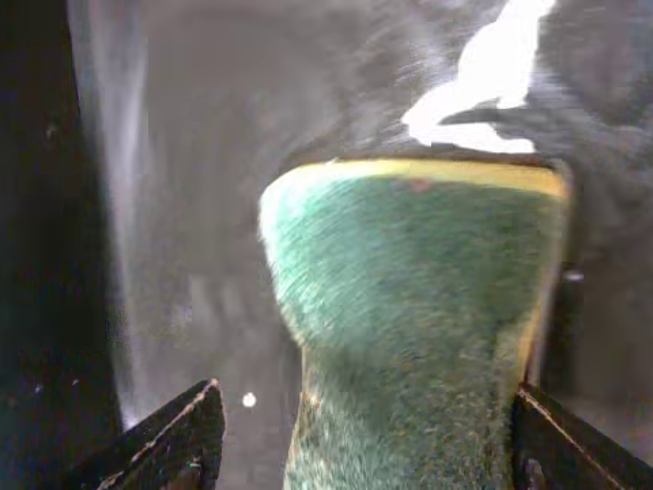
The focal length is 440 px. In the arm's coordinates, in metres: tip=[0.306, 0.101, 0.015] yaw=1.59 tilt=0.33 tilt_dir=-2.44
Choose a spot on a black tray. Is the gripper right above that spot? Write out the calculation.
Black tray: pixel (12, 204)
Spot straight below the gripper: (361, 405)
Offset right in the picture ~ -0.085 m
Offset up in the picture ~ 0.041 m
Picture right, in the arm's axes = (cos(yaw), sin(yaw)) = (cos(1.59), sin(1.59)) = (-0.019, 1.000)
Picture up, in the arm's axes = (-sin(yaw), cos(yaw)) = (-1.000, -0.019)
Move = offset right * picture right + offset up * picture up = -0.085 * (-0.019, 1.000) + 0.041 * (-1.000, -0.019) = (-0.039, -0.086) m
Goal = tip + move = (0.306, 0.101) + (-0.039, -0.086) = (0.267, 0.015) m
Length of the move = sqrt((-0.039)**2 + (-0.086)**2) = 0.094 m
Lined up (within 0.02 m)? 0.094 >= 0.02, so no
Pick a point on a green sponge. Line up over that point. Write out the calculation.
Green sponge: pixel (414, 300)
Spot straight below the gripper: (361, 405)
Offset right in the picture ~ 0.010 m
Offset up in the picture ~ 0.024 m
Picture right, in the arm's axes = (cos(yaw), sin(yaw)) = (cos(1.59), sin(1.59)) = (-0.019, 1.000)
Picture up, in the arm's axes = (-sin(yaw), cos(yaw)) = (-1.000, -0.019)
Move = offset right * picture right + offset up * picture up = 0.010 * (-0.019, 1.000) + 0.024 * (-1.000, -0.019) = (-0.024, 0.010) m
Goal = tip + move = (0.306, 0.101) + (-0.024, 0.010) = (0.282, 0.111) m
Length of the move = sqrt((-0.024)**2 + 0.010**2) = 0.026 m
Lined up already (within 0.02 m)? 0.026 >= 0.02, so no
